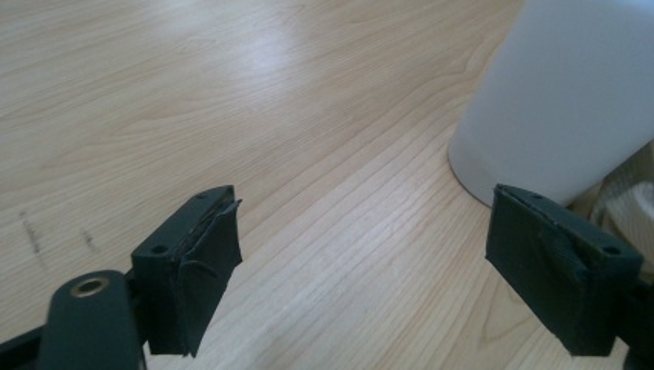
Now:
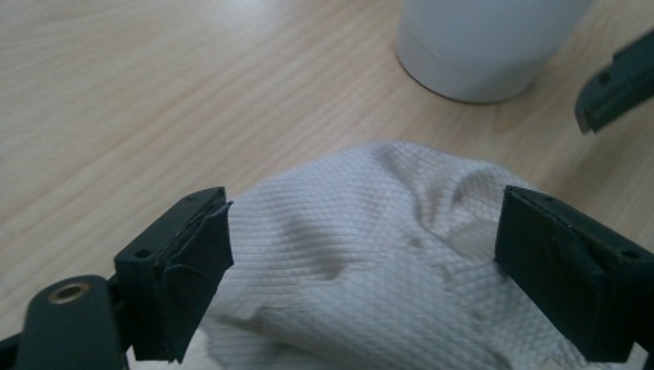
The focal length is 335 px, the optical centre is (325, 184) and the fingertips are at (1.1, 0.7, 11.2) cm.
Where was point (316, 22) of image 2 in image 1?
[378, 132]
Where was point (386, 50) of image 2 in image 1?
[441, 162]
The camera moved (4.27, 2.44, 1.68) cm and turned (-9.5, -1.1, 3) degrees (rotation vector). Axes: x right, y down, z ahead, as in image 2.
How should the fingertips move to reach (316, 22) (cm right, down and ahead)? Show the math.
In image 1: (378, 132)
Lens distortion: small
Without the rotation = (378, 132) rotated by (9.5, 1.1, -3) degrees = (383, 70)
Parallax in x = 383 - 316 = 67 px
Pixels from centre = 383 - 325 = 58 px
Depth = (focal length · move right - pixels from centre · move ahead) / parallax = (335 · 4.27 - 58 · 1.68) / 67 = (1430.45 - 97.44) / 67 = 1333.01 / 67 = 19.9 cm
Right of the camera = (x - centre x) · depth / focal length = (316 - 325) · 19.9 / 335 = -0.5 cm
Down from the camera = (y - centre y) · depth / focal length = (22 - 184) · 19.9 / 335 = -9.6 cm
From the fingertips = (right, down, depth) - fingertips = (-0.5, -9.6, 19.9) - (1.1, 0.7, 11.2) = (-1.6, -10.3, 8.7) cm
Is that point where the fingertips would close? no
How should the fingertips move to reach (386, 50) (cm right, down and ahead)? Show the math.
In image 1: (441, 162)
Lens distortion: small
Without the rotation = (441, 162) rotated by (9.5, 1.1, -3) degrees = (449, 98)
Parallax in x = 449 - 386 = 63 px
Pixels from centre = 449 - 325 = 124 px
Depth = (focal length · move right - pixels from centre · move ahead) / parallax = (335 · 4.27 - 124 · 1.68) / 63 = (1430.45 - 208.32) / 63 = 1222.13 / 63 = 19.4 cm
Right of the camera = (x - centre x) · depth / focal length = (386 - 325) · 19.4 / 335 = 3.5 cm
Down from the camera = (y - centre y) · depth / focal length = (50 - 184) · 19.4 / 335 = -7.8 cm
From the fingertips = (right, down, depth) - fingertips = (3.5, -7.8, 19.4) - (1.1, 0.7, 11.2) = (2.4, -8.5, 8.2) cm
Is that point where the fingertips would close? no
